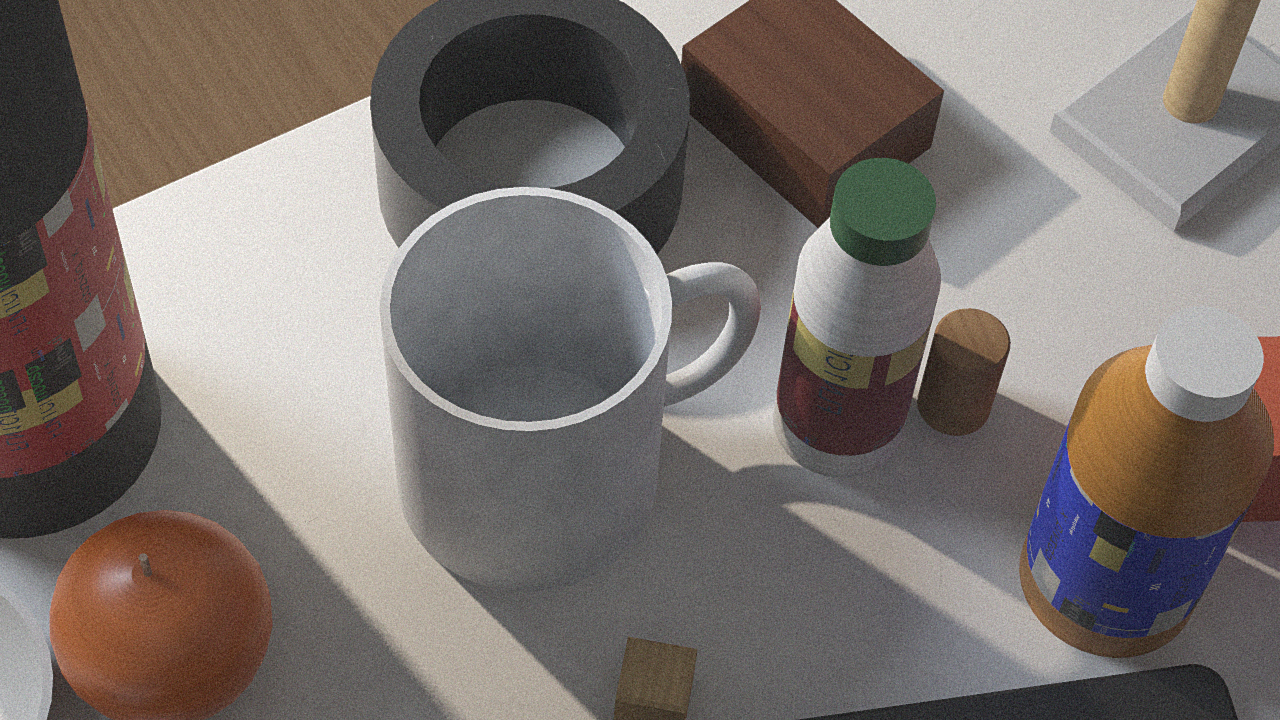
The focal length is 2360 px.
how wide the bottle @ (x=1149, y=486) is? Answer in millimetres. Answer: Roughly 57 mm.
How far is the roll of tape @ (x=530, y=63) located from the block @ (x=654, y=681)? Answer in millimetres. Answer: Roughly 246 mm.
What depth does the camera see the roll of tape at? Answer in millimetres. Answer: Roughly 852 mm.
